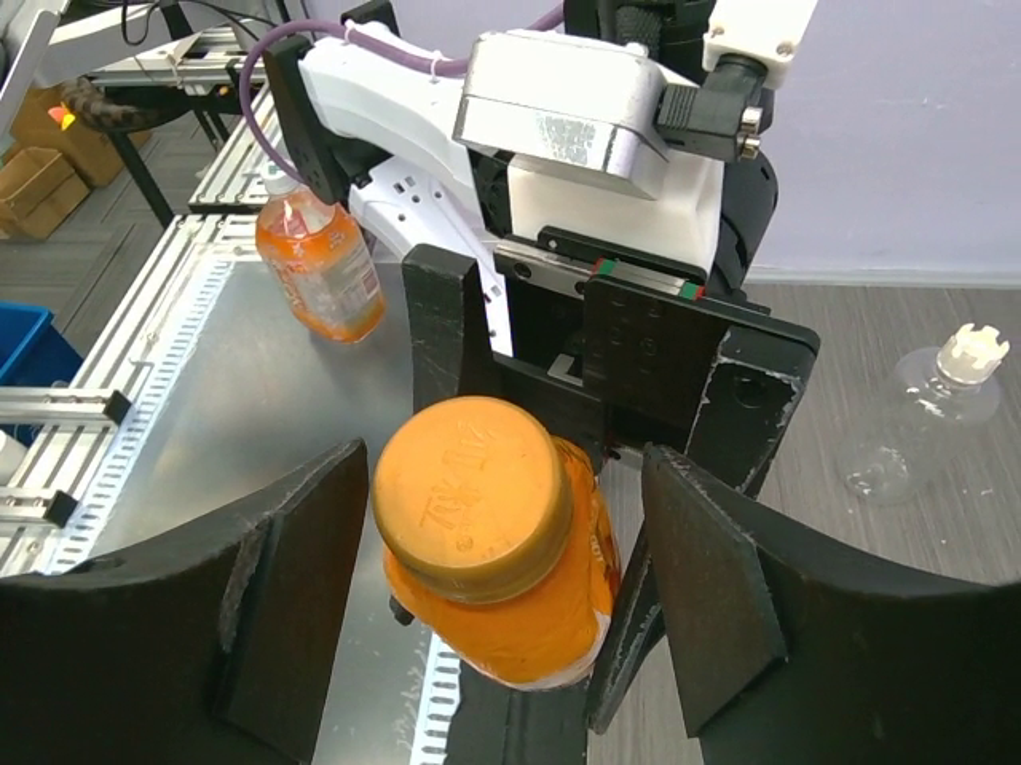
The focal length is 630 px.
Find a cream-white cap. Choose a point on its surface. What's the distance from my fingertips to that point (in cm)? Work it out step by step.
Where the fingertips would meet: at (501, 457), depth ≈ 14.9 cm
Cream-white cap: at (973, 348), depth ≈ 40.1 cm
Forward = object depth - fingertip depth = 40.1 - 14.9 = 25.2 cm
Right of the fingertips ≈ 30.2 cm
Down from the fingertips ≈ -4.0 cm
Straight-line distance = √(forward² + right² + down²) = √(25.2² + 30.2² + (-4.0)²) = 39.5 cm
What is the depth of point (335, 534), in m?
0.124
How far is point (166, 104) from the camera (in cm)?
126.3
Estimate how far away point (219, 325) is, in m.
0.727
